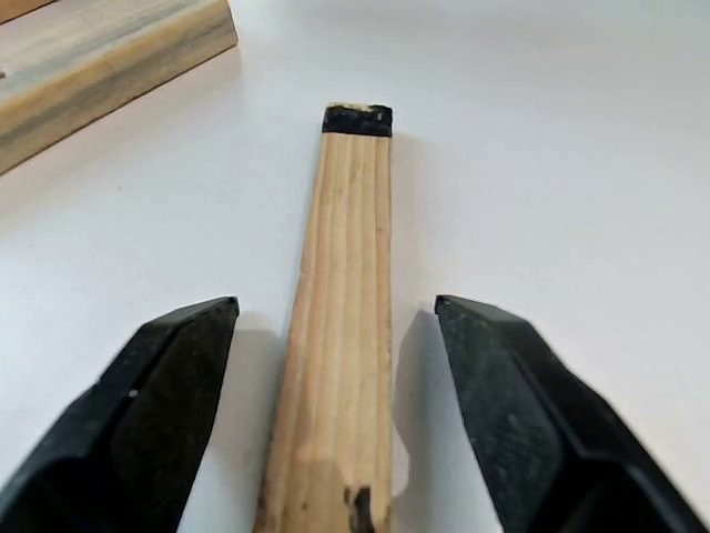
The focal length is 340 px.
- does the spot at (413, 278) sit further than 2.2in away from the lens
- yes
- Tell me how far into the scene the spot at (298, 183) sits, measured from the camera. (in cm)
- 13.6cm, roughly.
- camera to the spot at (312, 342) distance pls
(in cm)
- About 8.7cm.
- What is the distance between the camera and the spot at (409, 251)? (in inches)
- The depth is 4.7in.
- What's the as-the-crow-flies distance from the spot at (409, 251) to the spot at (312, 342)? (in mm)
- Somewhere around 53mm.
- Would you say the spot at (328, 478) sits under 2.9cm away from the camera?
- no
